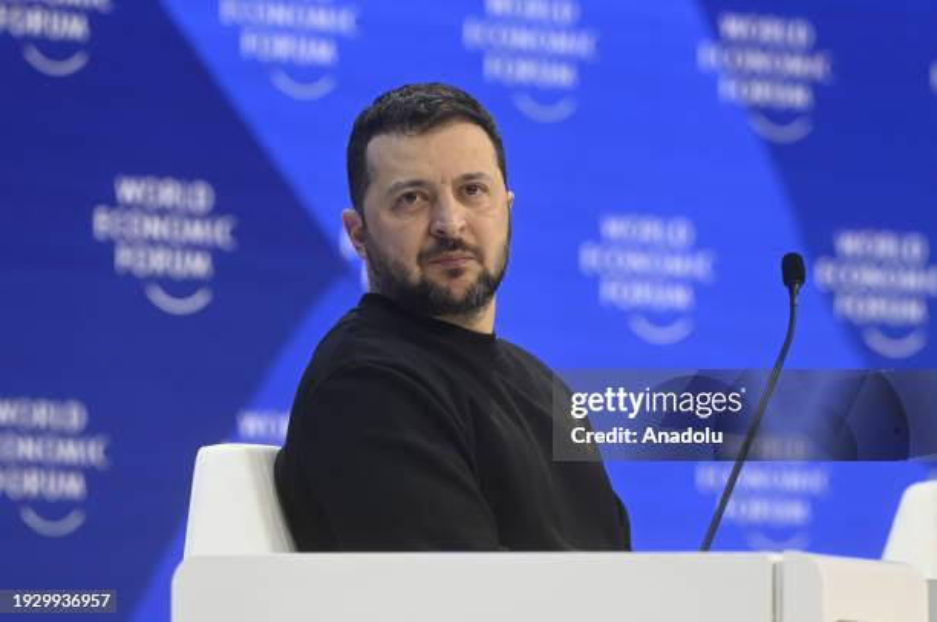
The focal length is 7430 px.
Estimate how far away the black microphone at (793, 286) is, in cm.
671.3
